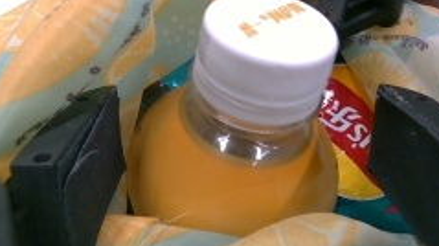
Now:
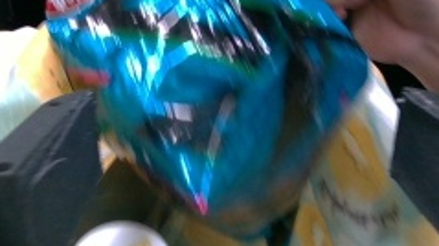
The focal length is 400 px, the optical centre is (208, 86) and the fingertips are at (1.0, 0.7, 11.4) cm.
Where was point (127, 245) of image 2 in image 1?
[274, 7]
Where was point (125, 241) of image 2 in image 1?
[270, 0]
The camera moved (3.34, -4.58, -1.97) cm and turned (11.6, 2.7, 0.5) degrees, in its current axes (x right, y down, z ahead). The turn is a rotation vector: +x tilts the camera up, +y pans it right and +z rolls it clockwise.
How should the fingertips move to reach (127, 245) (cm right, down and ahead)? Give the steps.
Same point in image 1: (274, 7)
Lens distortion: small
With the camera's turn undone = (274, 7) rotated by (-11.6, -2.7, -0.5) degrees = (253, 89)
Disparity in y = 89 - 245 = -156 px
Pixels from centre = 89 - 86 = 3 px
Depth = (focal length * move down - pixels from centre * move ahead) / disparity = (400 * (-4.58) - 3 * (-1.97)) / (-156) = (-1832 - (-5.91)) / (-156) = -1826.09 / (-156) = 11.7 cm
Right of the camera = (x - centre x) * depth / focal length = (127 - 208) * 11.7 / 400 = -2.4 cm
Down from the camera = (y - centre y) * depth / focal length = (245 - 86) * 11.7 / 400 = 4.7 cm
From the fingertips = (right, down, depth) - fingertips = (-2.4, 4.7, 11.7) - (1.0, 0.7, 11.4) = (-3.4, 4.0, 0.3) cm
Is that point where the fingertips would close? no
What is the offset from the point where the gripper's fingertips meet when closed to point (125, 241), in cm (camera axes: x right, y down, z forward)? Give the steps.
Same point in image 1: (270, 0)
Lens distortion: small
With the camera's turn undone = (270, 0) rotated by (-11.6, -2.7, -0.5) degrees = (249, 82)
Disparity in y = 82 - 241 = -159 px
Pixels from centre = 82 - 86 = -4 px
Depth = (focal length * move down - pixels from centre * move ahead) / disparity = (400 * (-4.58) - (-4) * (-1.97)) / (-159) = (-1832 - 7.88) / (-159) = -1839.88 / (-159) = 11.6 cm
Right of the camera = (x - centre x) * depth / focal length = (125 - 208) * 11.6 / 400 = -2.4 cm
Down from the camera = (y - centre y) * depth / focal length = (241 - 86) * 11.6 / 400 = 4.5 cm
From the fingertips = (right, down, depth) - fingertips = (-2.4, 4.5, 11.6) - (1.0, 0.7, 11.4) = (-3.4, 3.8, 0.2) cm
Is that point where the fingertips would close? no
